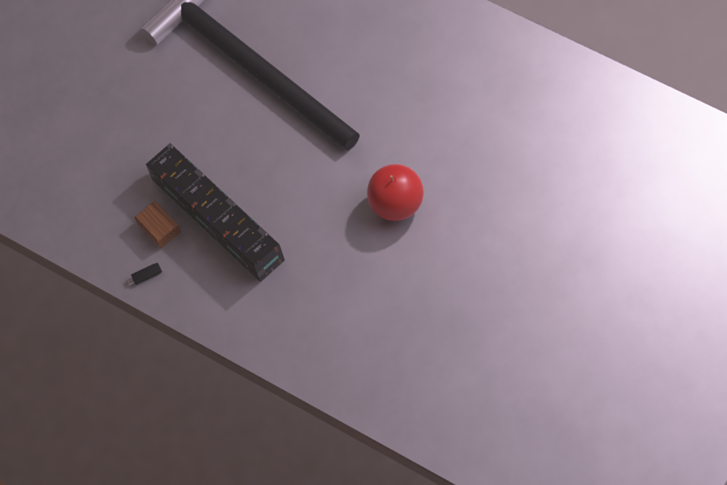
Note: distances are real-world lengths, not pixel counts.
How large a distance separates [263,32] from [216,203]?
25.6 centimetres

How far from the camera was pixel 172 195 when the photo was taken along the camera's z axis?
9.394 ft

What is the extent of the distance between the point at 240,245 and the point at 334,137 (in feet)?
0.588

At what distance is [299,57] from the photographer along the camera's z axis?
2.942m

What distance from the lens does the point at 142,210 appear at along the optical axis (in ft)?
9.362

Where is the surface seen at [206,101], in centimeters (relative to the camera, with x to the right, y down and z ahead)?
(-18.6, -16.6, 293.0)

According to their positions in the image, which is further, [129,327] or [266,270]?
[129,327]

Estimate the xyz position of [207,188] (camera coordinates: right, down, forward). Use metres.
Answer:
(-0.179, -0.062, 2.830)

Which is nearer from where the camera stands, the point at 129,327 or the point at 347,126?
the point at 347,126

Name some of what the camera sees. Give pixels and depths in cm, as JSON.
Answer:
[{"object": "box", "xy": [215, 212], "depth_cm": 281.5}, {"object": "plug", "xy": [145, 274], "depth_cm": 283.2}]

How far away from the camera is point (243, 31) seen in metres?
2.967

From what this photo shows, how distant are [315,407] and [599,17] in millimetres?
1106

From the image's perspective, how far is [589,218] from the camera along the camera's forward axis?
9.200ft

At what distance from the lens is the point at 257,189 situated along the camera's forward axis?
9.420 feet

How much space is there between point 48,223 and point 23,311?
67.6cm

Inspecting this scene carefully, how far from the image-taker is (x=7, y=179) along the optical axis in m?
2.916

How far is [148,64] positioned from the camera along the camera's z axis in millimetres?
2963
